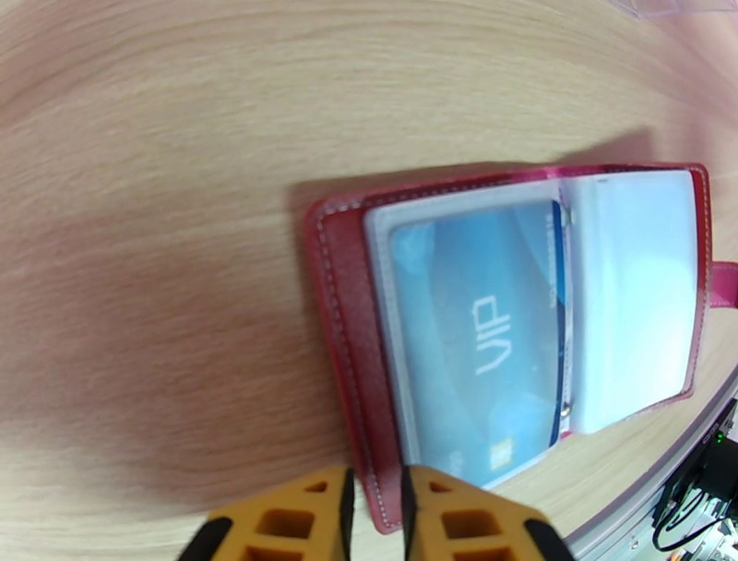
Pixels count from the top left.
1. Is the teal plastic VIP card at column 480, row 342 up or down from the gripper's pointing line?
up
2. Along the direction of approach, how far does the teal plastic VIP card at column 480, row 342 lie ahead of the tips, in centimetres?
2.2 centimetres
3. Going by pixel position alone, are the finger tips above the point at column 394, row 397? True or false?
false
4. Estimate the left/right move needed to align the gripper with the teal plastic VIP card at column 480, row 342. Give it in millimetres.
26 millimetres right
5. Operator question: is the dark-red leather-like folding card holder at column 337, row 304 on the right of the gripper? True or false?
false
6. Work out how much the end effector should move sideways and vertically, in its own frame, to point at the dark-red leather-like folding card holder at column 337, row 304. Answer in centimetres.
1.0 centimetres left, 4.0 centimetres up
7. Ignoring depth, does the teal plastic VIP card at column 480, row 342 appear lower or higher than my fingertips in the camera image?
higher
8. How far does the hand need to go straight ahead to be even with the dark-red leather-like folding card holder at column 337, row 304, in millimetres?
20 millimetres
